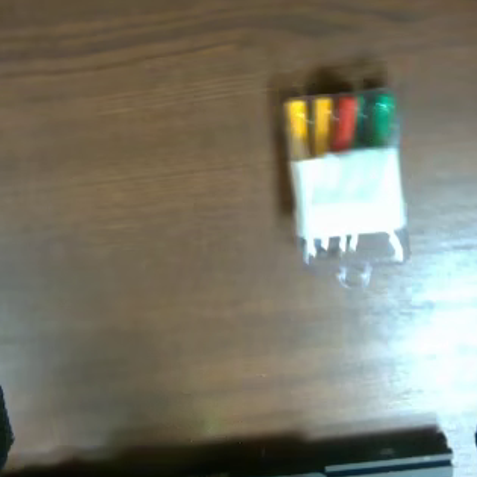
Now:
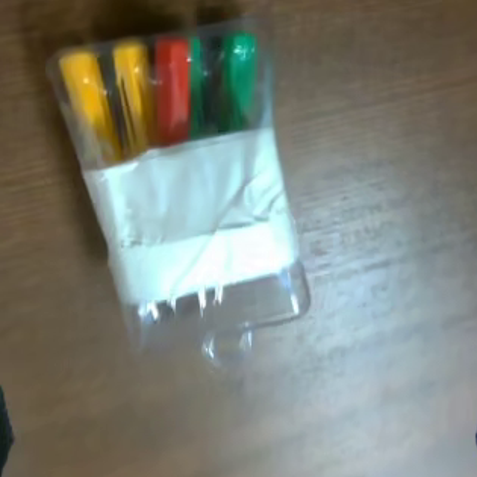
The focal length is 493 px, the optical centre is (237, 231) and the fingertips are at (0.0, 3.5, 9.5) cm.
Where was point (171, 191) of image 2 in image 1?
[334, 177]
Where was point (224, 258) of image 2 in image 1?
[360, 217]
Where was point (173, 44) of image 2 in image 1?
[347, 99]
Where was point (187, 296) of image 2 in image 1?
[335, 237]
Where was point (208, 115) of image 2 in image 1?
[361, 138]
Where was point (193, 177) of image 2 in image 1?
[348, 170]
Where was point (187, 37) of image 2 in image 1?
[354, 96]
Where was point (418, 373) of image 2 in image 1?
out of view
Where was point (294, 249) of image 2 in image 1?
[403, 219]
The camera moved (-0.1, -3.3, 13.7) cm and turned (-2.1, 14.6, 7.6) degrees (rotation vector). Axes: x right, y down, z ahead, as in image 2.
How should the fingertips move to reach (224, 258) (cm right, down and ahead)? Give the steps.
Match in image 1: (360, 217)
Lens distortion: small
With the camera's turn undone = (360, 217) rotated by (2.1, -14.6, -7.6) degrees = (228, 192)
Disparity in y = 192 − 258 = -66 px
Pixels from centre = 192 − 231 = -39 px
Depth = (focal length × move down − pixels from centre × move ahead) ÷ disparity = (493 × (-3.3) − (-39) × 13.7) ÷ (-66) = (-1626.9 − (-534.3)) ÷ (-66) = -1092.6 ÷ (-66) = 16.6 cm
Right of the camera = (x − centre x) × depth ÷ focal length = (224 − 237) × 16.6 ÷ 493 = -0.4 cm
Down from the camera = (y − centre y) × depth ÷ focal length = (258 − 231) × 16.6 ÷ 493 = 0.9 cm
Offset = (right, down, depth) − fingertips = (-0.4, 0.9, 16.6) − (0.0, 3.5, 9.5) = (-0.4, -2.6, 7.1) cm
Between the fingers? no
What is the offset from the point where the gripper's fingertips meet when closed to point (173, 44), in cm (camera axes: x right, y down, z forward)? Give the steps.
Match in image 1: (347, 99)
Lens distortion: small
With the camera's turn undone = (347, 99) rotated by (2.1, -14.6, -7.6) degrees = (201, 77)
Disparity in y = 77 − 44 = 33 px
Pixels from centre = 77 − 231 = -154 px
Depth = (focal length × move down − pixels from centre × move ahead) ÷ disparity = (493 × (-3.3) − (-154) × 13.7) ÷ 33 = (-1626.9 − (-2109.8)) ÷ 33 = 482.9 ÷ 33 = 14.6 cm
Right of the camera = (x − centre x) × depth ÷ focal length = (173 − 237) × 14.6 ÷ 493 = -1.9 cm
Down from the camera = (y − centre y) × depth ÷ focal length = (44 − 231) × 14.6 ÷ 493 = -5.5 cm
Offset = (right, down, depth) − fingertips = (-1.9, -5.5, 14.6) − (0.0, 3.5, 9.5) = (-1.9, -9.0, 5.1) cm
Between the fingers? no
